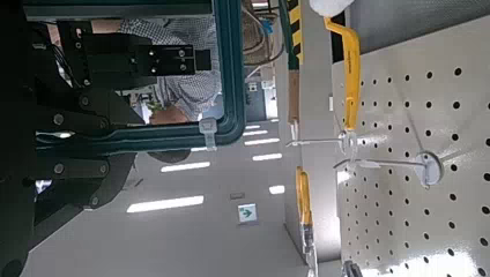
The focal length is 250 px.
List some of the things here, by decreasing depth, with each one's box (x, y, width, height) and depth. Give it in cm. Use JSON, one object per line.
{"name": "green exit sign", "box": [238, 203, 20, 21], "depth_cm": 350.0}
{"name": "yellow handled tool", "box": [296, 166, 17, 59], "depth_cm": 41.5}
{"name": "brown handled tool", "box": [288, 69, 11, 56], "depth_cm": 40.3}
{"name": "metal pegboard hook", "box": [334, 151, 110, 38], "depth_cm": 25.7}
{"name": "white pegboard", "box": [337, 17, 153, 260], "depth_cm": 24.5}
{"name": "yellow handled tool", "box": [325, 17, 36, 113], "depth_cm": 22.8}

